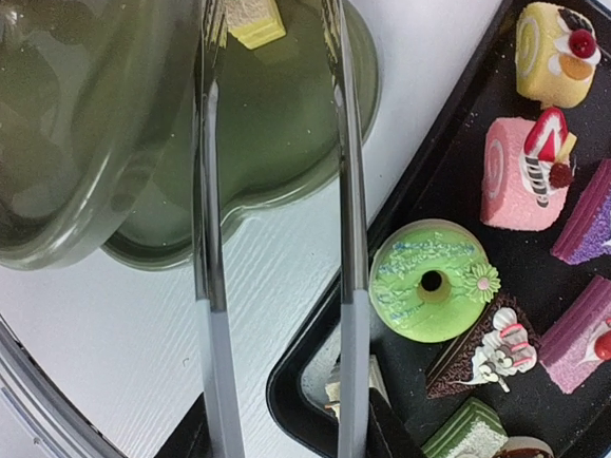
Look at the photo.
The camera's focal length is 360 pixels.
Input: What's the spatial distance between the pink roll at pixel (x=522, y=175) and the small yellow pastry at pixel (x=249, y=0)? Reply in plain English.
Output: From the pink roll at pixel (x=522, y=175) to the small yellow pastry at pixel (x=249, y=0) it is 7.0 in.
Input: What's the spatial distance between the black tray at pixel (x=310, y=361) and the green doughnut at pixel (x=433, y=281)? Reply in plain English.
Output: From the black tray at pixel (x=310, y=361) to the green doughnut at pixel (x=433, y=281) it is 3.7 in.
Input: What's the spatial distance between the surface at (x=39, y=309) and the surface at (x=416, y=11)? Reply in plain English.
Output: From the surface at (x=39, y=309) to the surface at (x=416, y=11) it is 16.6 in.
Input: What's the spatial distance between the surface at (x=281, y=155) and the surface at (x=82, y=309)? Reply in plain English.
Output: From the surface at (x=281, y=155) to the surface at (x=82, y=309) it is 8.9 in.
Input: What's the spatial distance between the surface at (x=346, y=111) and the surface at (x=457, y=384)? Reply in plain English.
Output: From the surface at (x=346, y=111) to the surface at (x=457, y=384) it is 6.7 in.
Input: Ranking the pink roll at pixel (x=522, y=175) and the green doughnut at pixel (x=433, y=281) by distance from the camera, which comes out farther? Reply in plain English.
Output: Between the pink roll at pixel (x=522, y=175) and the green doughnut at pixel (x=433, y=281), the greater distance from the camera belongs to the green doughnut.
Input: The small yellow pastry at pixel (x=249, y=0) vs the black tray at pixel (x=310, y=361): is the first one nearer the camera? (Y/N)
Output: Y
